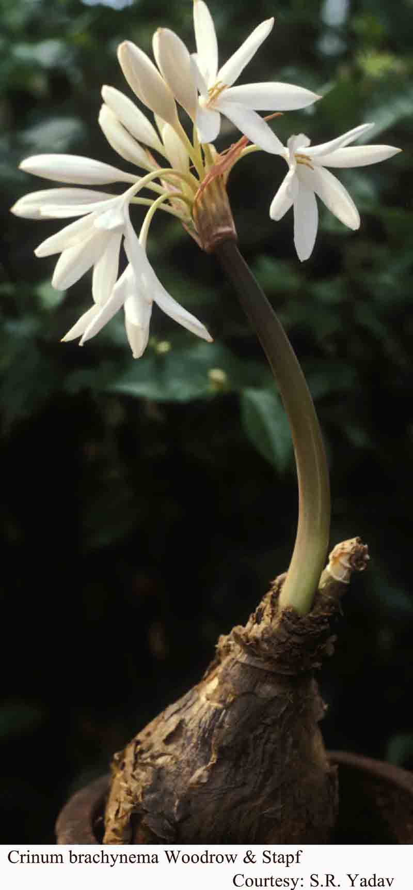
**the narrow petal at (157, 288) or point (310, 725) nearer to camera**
narrow petal at (157, 288)

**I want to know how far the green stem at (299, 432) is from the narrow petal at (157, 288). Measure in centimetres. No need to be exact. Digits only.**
10

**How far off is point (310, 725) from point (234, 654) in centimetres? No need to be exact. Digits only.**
5

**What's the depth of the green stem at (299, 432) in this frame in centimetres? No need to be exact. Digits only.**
63

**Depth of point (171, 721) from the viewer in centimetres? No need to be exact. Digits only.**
68

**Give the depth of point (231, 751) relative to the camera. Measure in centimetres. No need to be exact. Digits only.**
66

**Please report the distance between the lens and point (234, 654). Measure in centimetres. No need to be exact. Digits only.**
67

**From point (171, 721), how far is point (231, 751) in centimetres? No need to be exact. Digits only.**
4

